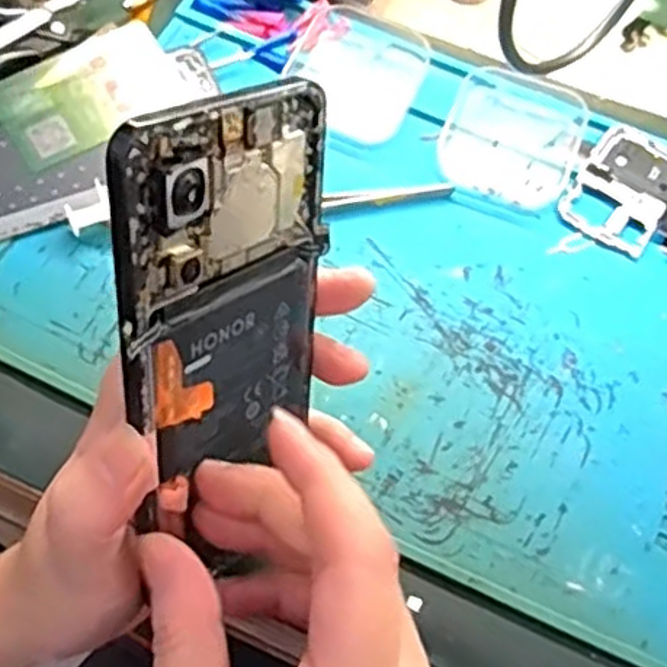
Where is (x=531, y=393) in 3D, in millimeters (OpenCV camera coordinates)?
(85, 26, 375)

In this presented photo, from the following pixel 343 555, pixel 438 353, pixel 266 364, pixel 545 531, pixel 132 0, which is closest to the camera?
pixel 343 555

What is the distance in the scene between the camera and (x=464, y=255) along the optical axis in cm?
40.8

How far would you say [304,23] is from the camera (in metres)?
0.46

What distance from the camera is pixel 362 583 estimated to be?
21.1cm

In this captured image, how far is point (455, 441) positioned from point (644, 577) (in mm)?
91

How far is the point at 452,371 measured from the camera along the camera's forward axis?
0.38m

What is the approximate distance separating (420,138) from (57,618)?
0.28 metres

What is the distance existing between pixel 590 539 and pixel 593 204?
16.4 centimetres

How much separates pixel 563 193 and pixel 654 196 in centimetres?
4.4

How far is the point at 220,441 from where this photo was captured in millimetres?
267

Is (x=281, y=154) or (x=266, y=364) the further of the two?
(x=266, y=364)

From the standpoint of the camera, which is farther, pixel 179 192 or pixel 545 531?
pixel 545 531

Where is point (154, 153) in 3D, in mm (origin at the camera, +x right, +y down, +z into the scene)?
(-42, -42, 207)

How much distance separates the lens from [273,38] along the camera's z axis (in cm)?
45.4

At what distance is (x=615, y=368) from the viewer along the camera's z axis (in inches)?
15.11

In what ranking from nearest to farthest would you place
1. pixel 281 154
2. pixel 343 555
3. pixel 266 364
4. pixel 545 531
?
pixel 343 555, pixel 281 154, pixel 266 364, pixel 545 531

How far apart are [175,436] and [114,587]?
2.00 inches

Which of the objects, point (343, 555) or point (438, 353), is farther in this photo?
point (438, 353)

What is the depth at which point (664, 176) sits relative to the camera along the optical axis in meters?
0.43

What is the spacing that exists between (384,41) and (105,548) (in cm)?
31.5

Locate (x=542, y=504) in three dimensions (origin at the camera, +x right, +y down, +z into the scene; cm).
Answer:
(8.5, 7.0, 35.2)

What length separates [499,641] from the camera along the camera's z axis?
1.075 ft
